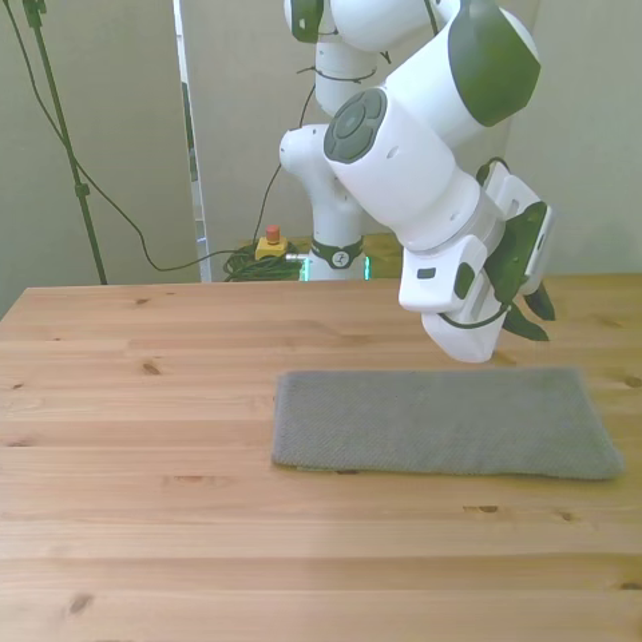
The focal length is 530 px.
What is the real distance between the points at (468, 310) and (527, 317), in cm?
10.4
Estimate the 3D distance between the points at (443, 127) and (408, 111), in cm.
6.7
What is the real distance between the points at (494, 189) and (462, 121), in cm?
9.4
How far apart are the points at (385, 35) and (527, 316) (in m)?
0.366
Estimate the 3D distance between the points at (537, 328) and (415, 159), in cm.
26.8
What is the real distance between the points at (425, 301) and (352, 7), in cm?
37.0
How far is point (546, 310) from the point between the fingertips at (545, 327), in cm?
2.3
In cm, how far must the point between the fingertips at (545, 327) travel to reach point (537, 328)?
3.6
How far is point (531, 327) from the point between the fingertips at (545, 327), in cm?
4.6
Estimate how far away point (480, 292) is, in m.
0.518
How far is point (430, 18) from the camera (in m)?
0.589
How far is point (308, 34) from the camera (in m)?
0.796
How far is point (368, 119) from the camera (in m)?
0.426
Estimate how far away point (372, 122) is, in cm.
42.4
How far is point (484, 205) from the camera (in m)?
0.474
